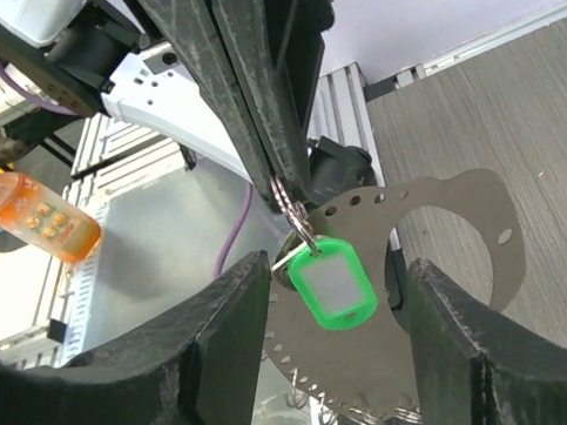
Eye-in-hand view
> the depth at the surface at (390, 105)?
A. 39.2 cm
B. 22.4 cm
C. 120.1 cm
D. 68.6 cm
D.
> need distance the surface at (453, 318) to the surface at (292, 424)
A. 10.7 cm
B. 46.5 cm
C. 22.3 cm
B.
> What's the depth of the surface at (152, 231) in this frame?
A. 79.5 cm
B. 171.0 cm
A.
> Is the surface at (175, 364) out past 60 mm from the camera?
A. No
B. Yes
B.
